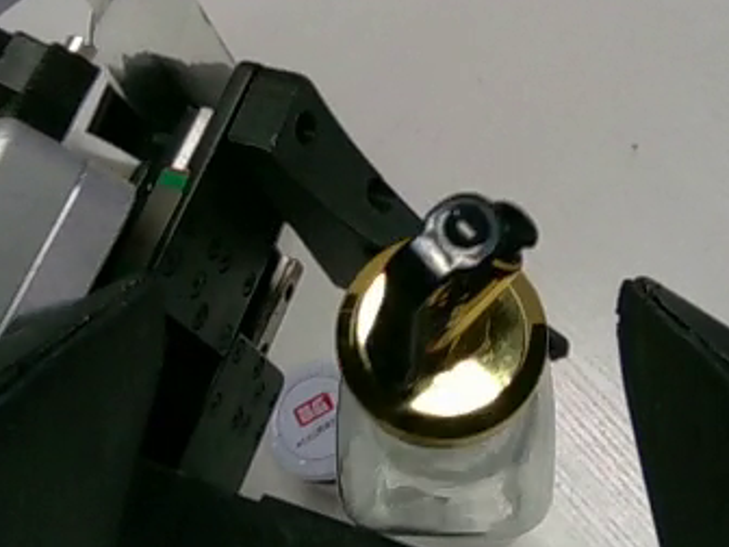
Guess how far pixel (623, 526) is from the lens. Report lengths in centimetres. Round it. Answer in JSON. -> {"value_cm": 49}
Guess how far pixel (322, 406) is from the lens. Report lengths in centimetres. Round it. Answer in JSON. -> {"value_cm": 46}
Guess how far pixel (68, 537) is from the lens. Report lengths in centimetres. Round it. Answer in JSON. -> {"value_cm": 12}
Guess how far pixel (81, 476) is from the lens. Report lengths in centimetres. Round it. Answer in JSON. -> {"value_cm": 12}
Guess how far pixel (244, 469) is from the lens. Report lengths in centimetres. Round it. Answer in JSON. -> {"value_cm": 26}
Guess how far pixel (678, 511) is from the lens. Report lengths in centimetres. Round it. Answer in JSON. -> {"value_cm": 12}
